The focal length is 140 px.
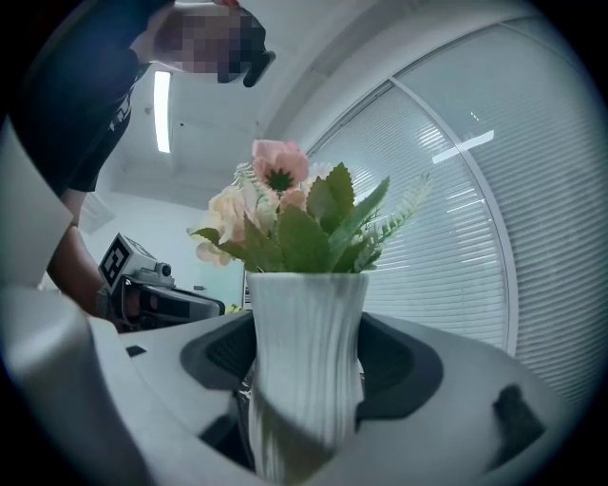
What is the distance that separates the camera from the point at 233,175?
281.6 cm

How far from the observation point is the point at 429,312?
399mm

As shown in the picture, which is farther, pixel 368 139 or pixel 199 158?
pixel 199 158

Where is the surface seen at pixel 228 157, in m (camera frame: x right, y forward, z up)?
(-1.485, 2.353, 1.652)

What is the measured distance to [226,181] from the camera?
9.414 feet

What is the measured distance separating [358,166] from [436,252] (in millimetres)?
649

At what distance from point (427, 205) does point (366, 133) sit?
0.646 m

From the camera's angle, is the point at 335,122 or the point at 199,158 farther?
the point at 199,158

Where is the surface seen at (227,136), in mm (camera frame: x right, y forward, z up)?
(-1310, 1926, 1793)

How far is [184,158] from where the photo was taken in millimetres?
2119

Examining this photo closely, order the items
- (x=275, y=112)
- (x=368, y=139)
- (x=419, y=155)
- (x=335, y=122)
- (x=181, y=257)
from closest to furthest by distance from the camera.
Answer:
(x=419, y=155) < (x=368, y=139) < (x=335, y=122) < (x=275, y=112) < (x=181, y=257)

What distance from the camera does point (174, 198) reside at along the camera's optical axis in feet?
7.339

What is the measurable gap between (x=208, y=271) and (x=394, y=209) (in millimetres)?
2830

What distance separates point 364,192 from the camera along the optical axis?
2.434ft

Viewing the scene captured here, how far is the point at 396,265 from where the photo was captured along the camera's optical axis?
0.548 m

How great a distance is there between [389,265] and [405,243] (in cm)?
11.5

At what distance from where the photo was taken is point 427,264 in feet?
1.457
